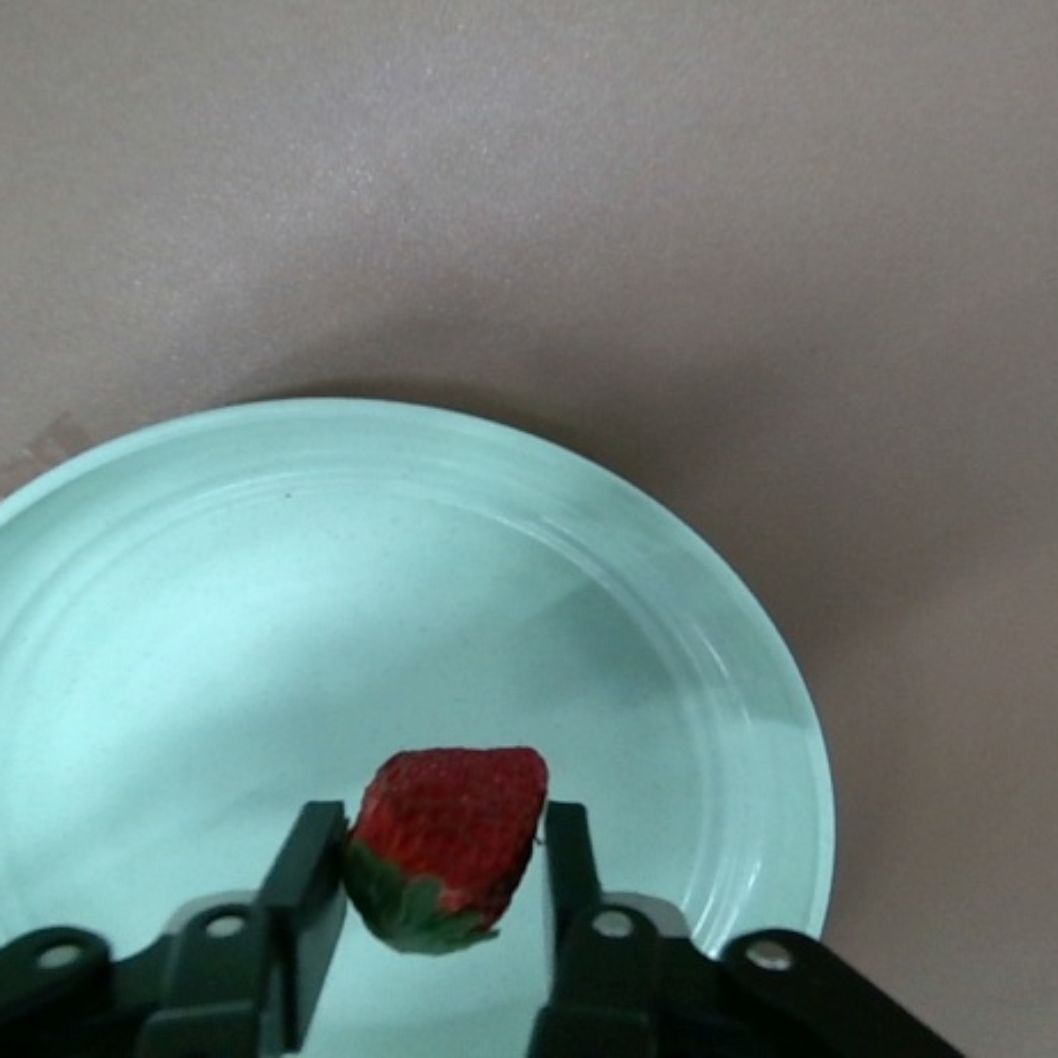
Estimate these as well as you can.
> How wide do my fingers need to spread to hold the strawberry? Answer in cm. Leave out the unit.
2.8
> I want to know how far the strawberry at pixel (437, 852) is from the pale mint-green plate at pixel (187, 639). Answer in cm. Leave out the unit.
7.6
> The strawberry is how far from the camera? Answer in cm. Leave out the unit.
13.9
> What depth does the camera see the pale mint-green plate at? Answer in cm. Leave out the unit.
18.4
